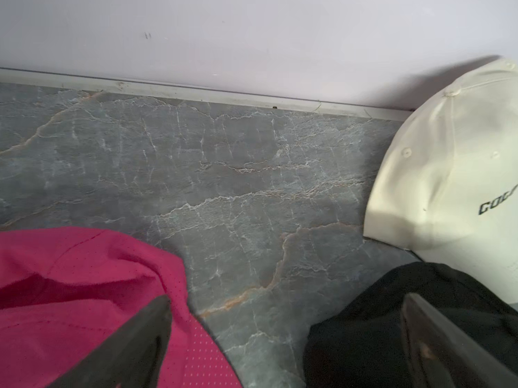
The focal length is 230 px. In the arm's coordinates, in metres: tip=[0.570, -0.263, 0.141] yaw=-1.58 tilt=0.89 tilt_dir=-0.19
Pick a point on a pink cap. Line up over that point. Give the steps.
Pink cap: at (52, 296)
Spot straight below the gripper: (251, 295)
Offset right in the image ≈ -0.130 m
Offset up in the image ≈ 0.002 m
Image right, in the arm's axes = (cos(yaw), sin(yaw)) = (cos(-1.58), sin(-1.58)) = (-0.009, -1.000)
Image up, in the arm's axes = (-sin(yaw), cos(yaw)) = (1.000, -0.009)
Move = offset right × image right + offset up × image up = -0.130 × (-0.009, -1.000) + 0.002 × (1.000, -0.009) = (0.003, 0.130) m
Goal = tip + move = (0.570, -0.263) + (0.003, 0.130) = (0.573, -0.133) m
Length of the move = √(0.003² + 0.130²) = 0.130 m
Already lined up (within 0.02 m)? 0.130 ≥ 0.02, so no
